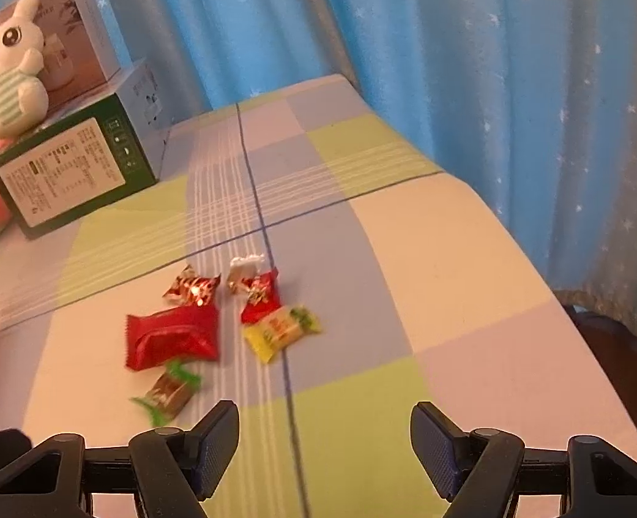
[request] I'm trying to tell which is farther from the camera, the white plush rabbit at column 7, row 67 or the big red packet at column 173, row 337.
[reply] The white plush rabbit.
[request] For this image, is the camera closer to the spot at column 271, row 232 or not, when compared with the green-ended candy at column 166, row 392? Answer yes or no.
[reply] No.
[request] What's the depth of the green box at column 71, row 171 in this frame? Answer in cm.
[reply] ~49.1 cm.
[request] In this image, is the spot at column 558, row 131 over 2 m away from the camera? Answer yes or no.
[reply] No.
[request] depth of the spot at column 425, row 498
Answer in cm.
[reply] ~18.9 cm.
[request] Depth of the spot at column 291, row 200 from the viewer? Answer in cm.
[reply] ~41.4 cm.
